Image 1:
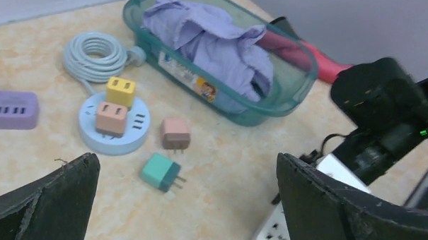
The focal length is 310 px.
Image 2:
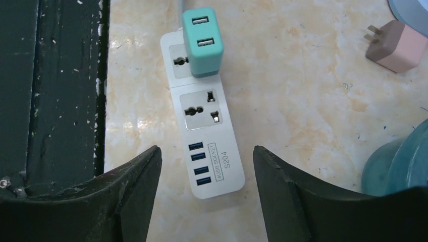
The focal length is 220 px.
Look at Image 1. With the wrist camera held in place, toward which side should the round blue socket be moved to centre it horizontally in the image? Right.
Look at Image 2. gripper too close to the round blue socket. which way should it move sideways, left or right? Left.
